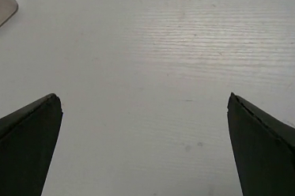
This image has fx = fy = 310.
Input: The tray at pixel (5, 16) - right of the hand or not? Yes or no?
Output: no
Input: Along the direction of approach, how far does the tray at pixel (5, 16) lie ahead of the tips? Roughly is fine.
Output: 10 inches
